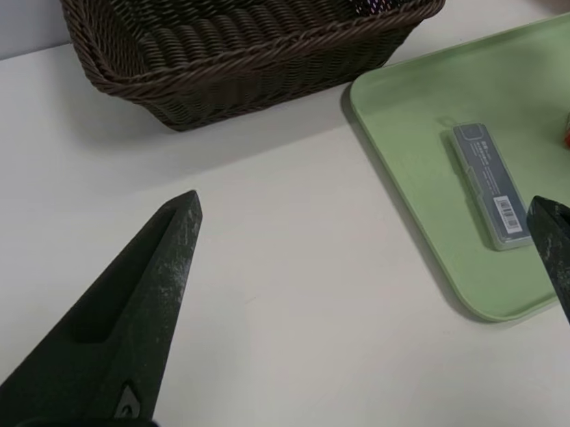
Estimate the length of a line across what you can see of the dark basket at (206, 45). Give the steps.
Physical size ≈ 26.5 cm
Edges: (76, 51), (393, 51)
Apparent size = 393 - 76 = 317 px
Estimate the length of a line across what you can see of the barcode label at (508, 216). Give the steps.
Physical size ≈ 3.2 cm
Edges: (500, 197), (515, 232)
Apparent size = √((515 - 500)² + (232 - 197)²) = 38 px
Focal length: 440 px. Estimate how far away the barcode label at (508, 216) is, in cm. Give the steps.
Distance from the camera = focal length × physical size / apparent size = 440 × 3.2 / 38 = 37.1 cm
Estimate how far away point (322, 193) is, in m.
0.390
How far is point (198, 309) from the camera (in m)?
0.341
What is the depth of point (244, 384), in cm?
31.7
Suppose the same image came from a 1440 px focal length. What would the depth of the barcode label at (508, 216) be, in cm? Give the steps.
Distance from the camera = focal length × physical size / apparent size = 1440 × 3.2 / 38 = 121.3 cm
